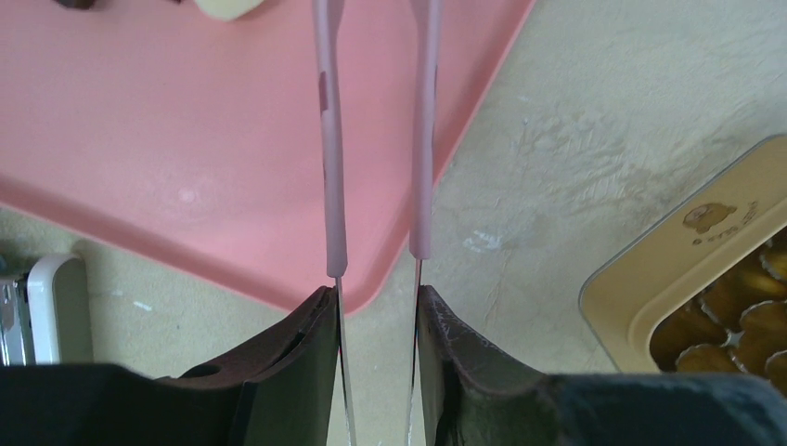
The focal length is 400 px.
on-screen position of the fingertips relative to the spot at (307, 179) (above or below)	Below.
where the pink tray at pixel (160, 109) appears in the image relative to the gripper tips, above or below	Above.
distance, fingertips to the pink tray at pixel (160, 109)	14 centimetres.
